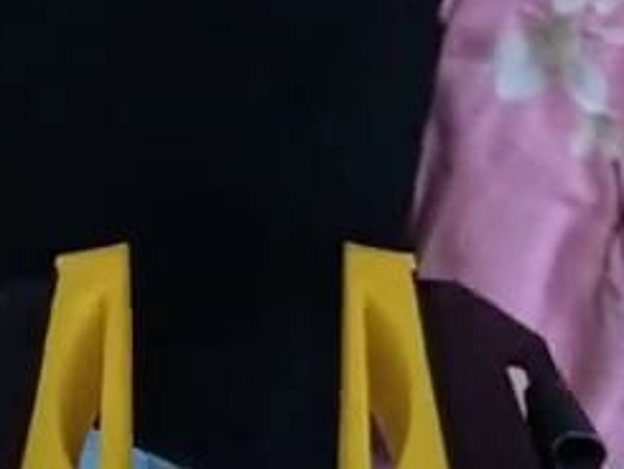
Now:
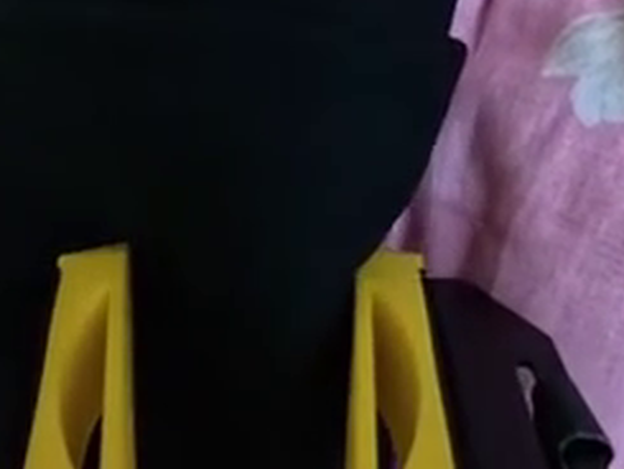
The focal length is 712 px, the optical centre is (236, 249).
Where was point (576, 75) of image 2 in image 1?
[499, 70]
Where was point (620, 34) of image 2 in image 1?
[526, 46]
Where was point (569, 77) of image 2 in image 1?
[494, 71]
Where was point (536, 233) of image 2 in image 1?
[472, 165]
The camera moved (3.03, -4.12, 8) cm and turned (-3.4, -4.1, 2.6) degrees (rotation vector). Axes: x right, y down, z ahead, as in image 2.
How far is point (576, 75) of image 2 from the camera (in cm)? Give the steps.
Same point in image 1: (499, 70)
Lens distortion: too large to triangulate
Depth ≈ 13.8 cm
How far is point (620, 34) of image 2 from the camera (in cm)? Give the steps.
Same point in image 1: (526, 46)
Lens distortion: too large to triangulate
Depth ≈ 13.3 cm
